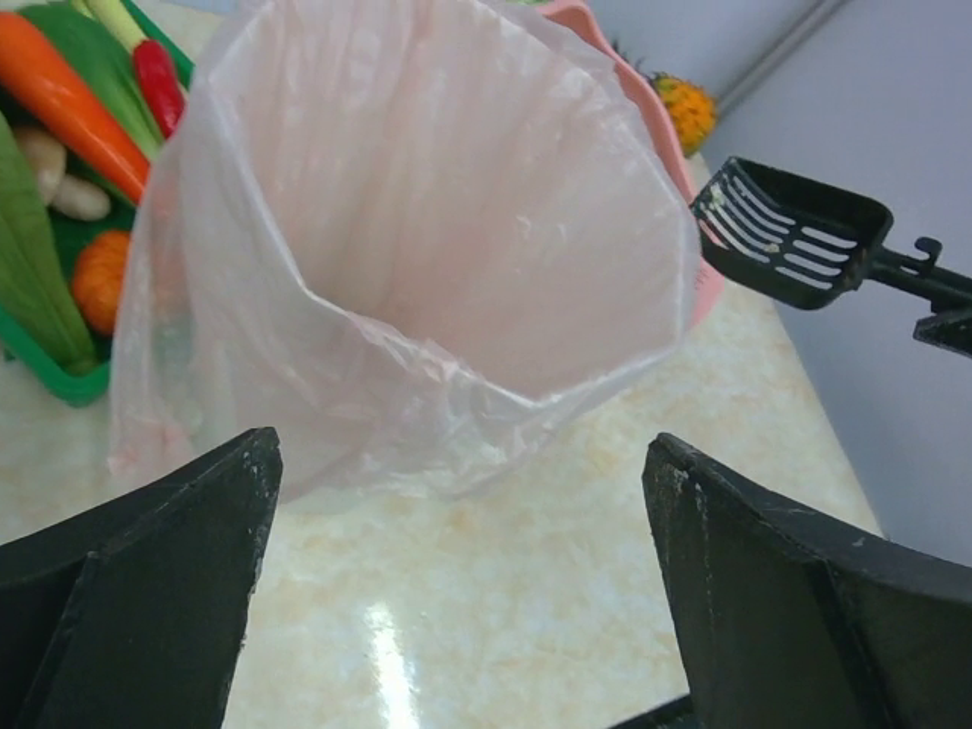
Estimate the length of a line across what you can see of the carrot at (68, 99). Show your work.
Actual span ~ 3.8 cm
Edge pixels: (44, 123), (86, 82)
Span in the image = sqrt((86 - 44)**2 + (123 - 82)**2) = 59 px
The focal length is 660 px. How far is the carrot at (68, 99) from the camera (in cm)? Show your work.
Distance from the camera = focal length * actual span / span in the image = 660 * 3.8 / 59 = 42.5 cm
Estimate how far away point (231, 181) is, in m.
0.222
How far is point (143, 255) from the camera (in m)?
0.302
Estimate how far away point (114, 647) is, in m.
0.081
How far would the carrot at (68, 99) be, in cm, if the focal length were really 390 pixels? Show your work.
Distance from the camera = focal length * actual span / span in the image = 390 * 3.8 / 59 = 25.1 cm
